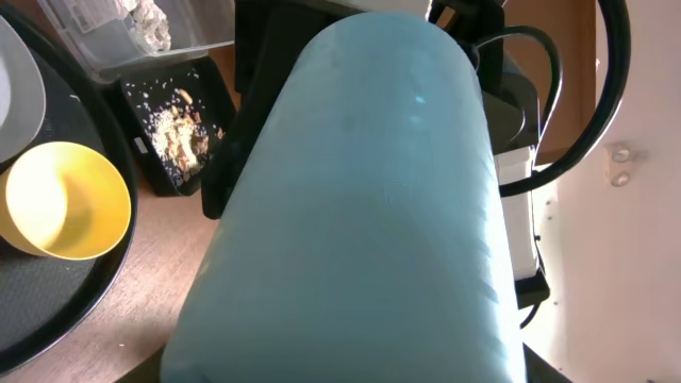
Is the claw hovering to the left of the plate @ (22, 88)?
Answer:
Nope
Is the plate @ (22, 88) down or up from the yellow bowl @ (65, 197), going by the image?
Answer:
Up
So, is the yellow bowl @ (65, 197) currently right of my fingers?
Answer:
Nope
